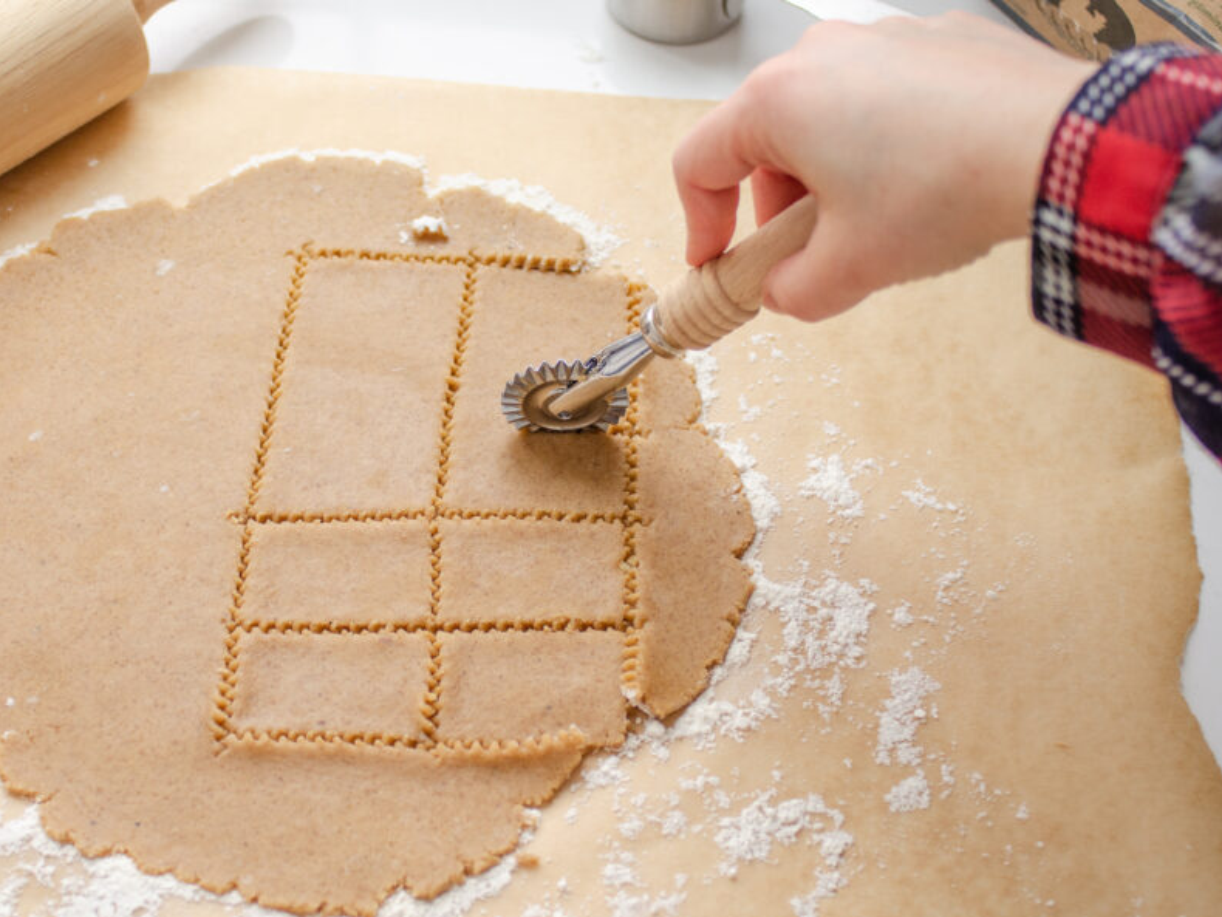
Work out how far the rolled dough at (290, 531) is from the pastry wheel cutter at (658, 333). I need it in mm. Leave out the unit.
Answer:
145
